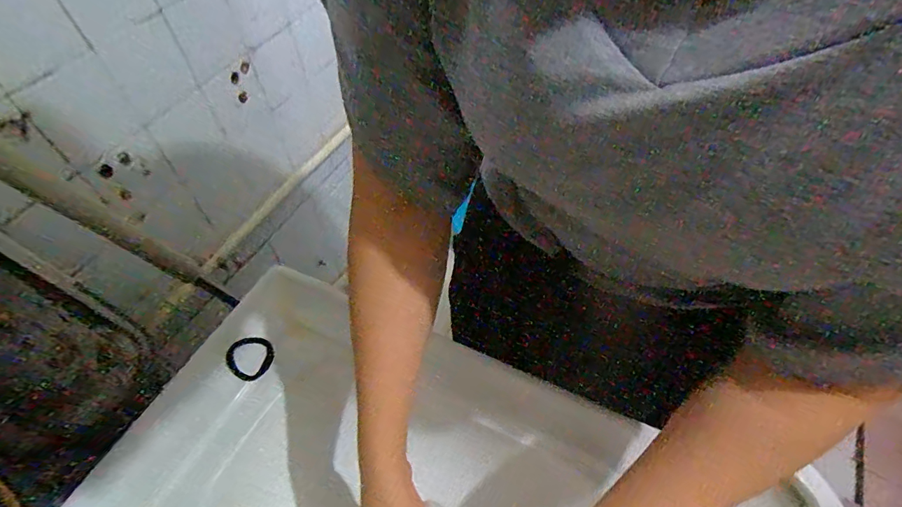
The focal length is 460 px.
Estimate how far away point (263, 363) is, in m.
0.529
